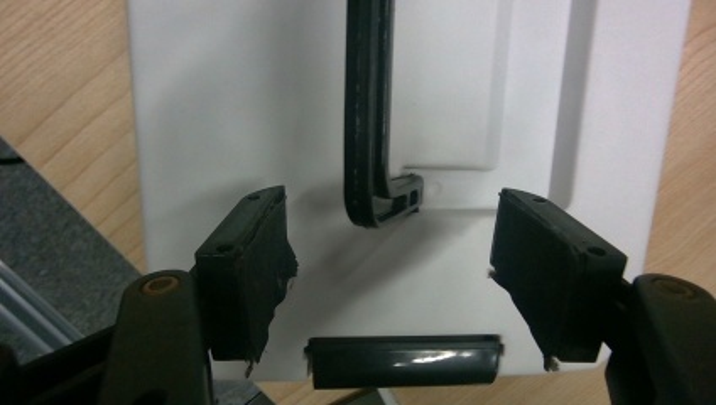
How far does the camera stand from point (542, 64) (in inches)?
4.99

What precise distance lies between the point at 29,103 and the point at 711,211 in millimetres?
283

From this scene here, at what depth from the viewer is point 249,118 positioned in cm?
12.0

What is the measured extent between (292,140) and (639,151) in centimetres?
12.2

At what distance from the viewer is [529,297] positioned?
8.5cm

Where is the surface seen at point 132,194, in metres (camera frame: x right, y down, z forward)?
(-0.088, -0.003, 0.142)

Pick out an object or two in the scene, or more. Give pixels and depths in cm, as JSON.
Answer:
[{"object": "black latch", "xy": [404, 360], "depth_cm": 13.2}]

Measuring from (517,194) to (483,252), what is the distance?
0.044 metres

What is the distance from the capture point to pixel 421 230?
13.0cm

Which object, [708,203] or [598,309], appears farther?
[708,203]

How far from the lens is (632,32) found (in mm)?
123

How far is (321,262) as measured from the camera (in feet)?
0.424

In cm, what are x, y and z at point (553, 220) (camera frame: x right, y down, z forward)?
(4.4, 0.4, 8.2)

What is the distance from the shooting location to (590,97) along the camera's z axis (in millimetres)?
126

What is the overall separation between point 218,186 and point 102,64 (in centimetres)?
6.6

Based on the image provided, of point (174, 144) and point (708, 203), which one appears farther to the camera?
point (708, 203)

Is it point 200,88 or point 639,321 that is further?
point 200,88

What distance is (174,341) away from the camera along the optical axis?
0.056m
